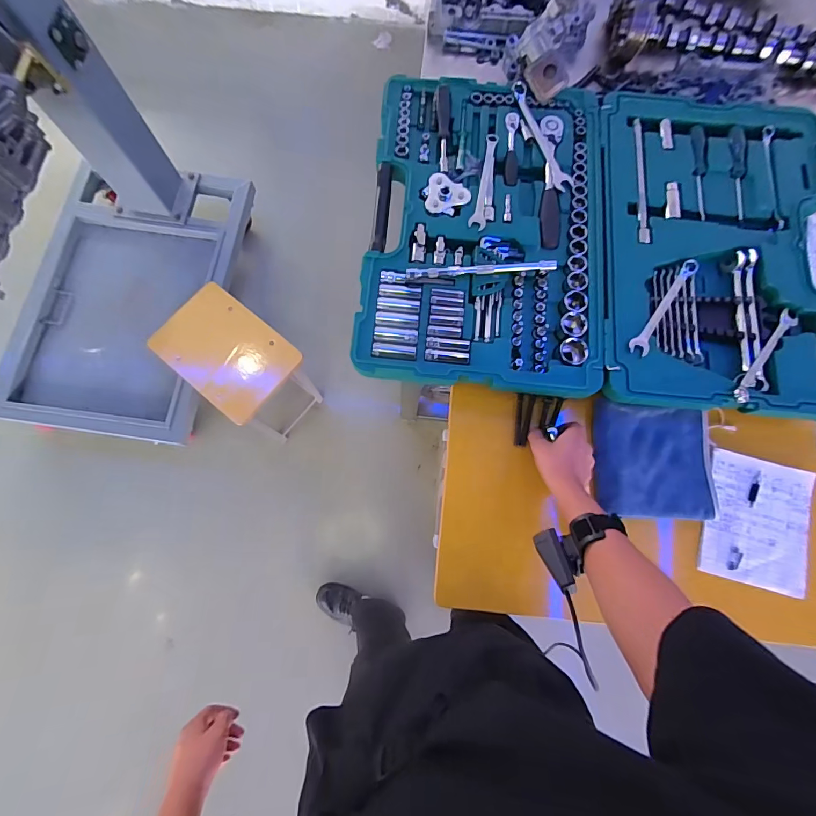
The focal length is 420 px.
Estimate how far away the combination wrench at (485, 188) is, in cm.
67.9
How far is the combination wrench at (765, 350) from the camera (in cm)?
62.4
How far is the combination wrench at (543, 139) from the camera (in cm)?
70.3
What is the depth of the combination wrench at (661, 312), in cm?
64.4
